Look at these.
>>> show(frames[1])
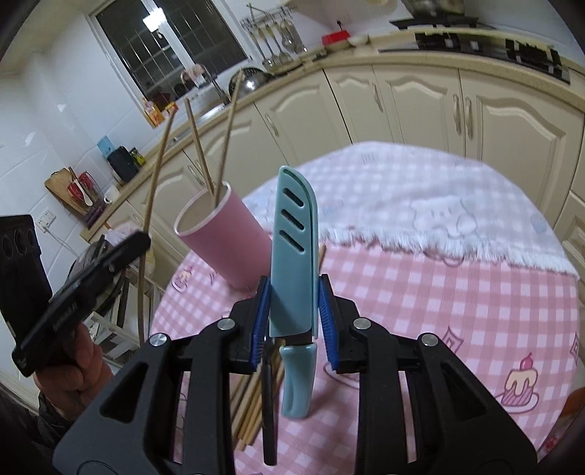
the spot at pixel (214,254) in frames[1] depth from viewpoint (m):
0.228
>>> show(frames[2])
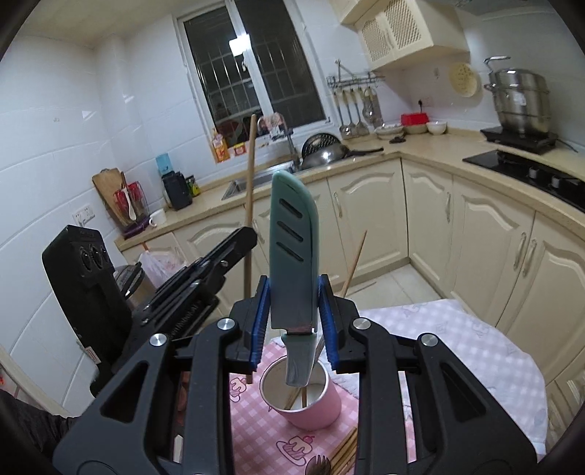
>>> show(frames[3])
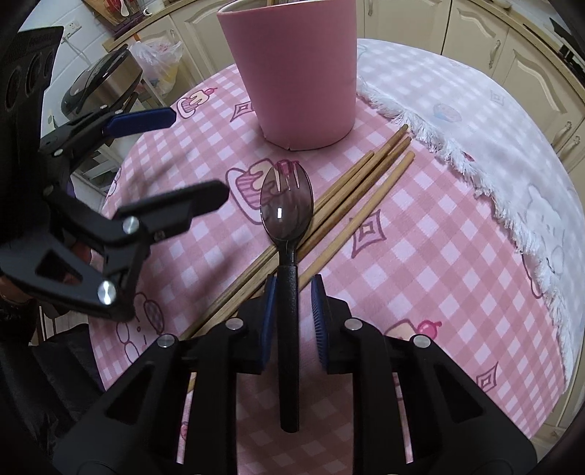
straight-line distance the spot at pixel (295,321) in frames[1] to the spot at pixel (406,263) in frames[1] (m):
0.142
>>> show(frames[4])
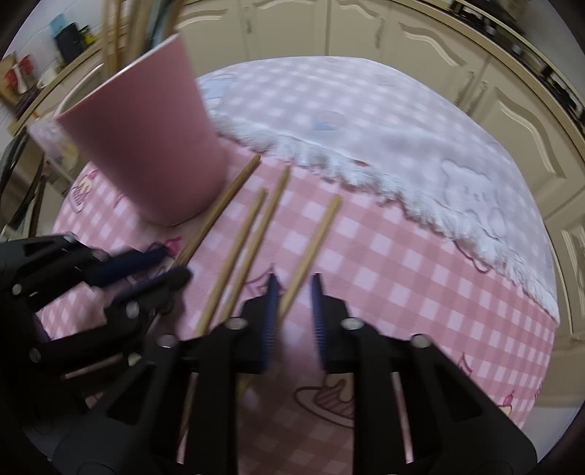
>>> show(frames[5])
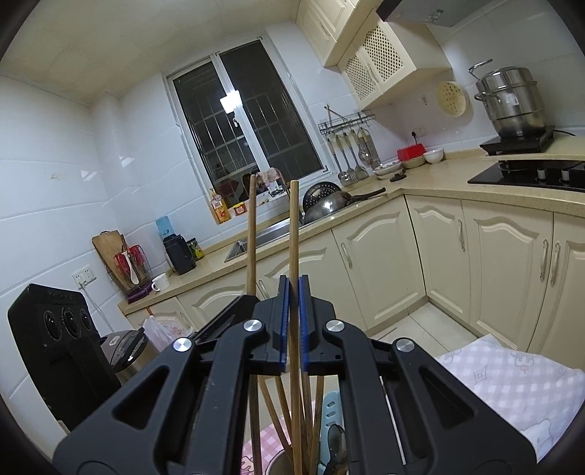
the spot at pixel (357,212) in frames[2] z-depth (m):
1.187
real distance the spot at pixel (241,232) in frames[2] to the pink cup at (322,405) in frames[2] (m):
0.209
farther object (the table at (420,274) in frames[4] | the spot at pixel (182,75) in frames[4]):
table at (420,274) in frames[4]
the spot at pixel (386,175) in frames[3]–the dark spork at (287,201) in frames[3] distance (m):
0.072
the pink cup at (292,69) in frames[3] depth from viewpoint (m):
0.099
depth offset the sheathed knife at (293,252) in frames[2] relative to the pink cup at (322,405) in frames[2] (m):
-0.081
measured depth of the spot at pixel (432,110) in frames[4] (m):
0.190
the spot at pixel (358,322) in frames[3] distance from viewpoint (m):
0.081
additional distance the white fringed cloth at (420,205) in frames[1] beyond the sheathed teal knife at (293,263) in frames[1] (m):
0.122
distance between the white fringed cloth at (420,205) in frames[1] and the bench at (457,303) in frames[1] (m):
0.126
